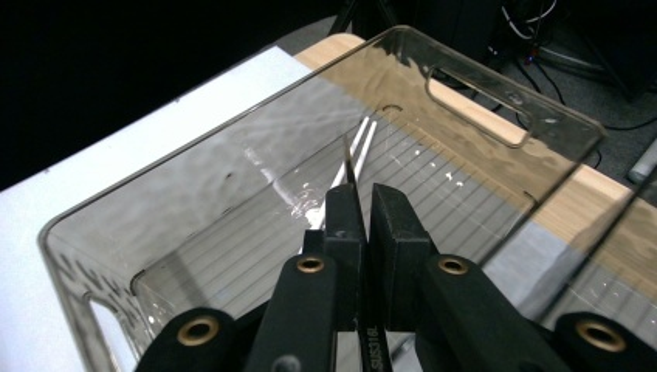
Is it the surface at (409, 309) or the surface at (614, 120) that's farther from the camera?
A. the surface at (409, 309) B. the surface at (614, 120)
B
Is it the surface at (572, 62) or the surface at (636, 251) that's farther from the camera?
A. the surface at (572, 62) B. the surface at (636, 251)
A
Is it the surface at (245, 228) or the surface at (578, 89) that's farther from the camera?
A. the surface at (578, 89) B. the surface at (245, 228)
A
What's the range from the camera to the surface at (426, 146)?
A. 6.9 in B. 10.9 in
B
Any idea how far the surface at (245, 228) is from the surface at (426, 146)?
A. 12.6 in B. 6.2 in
B
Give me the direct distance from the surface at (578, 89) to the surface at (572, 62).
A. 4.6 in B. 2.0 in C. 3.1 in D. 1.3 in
A
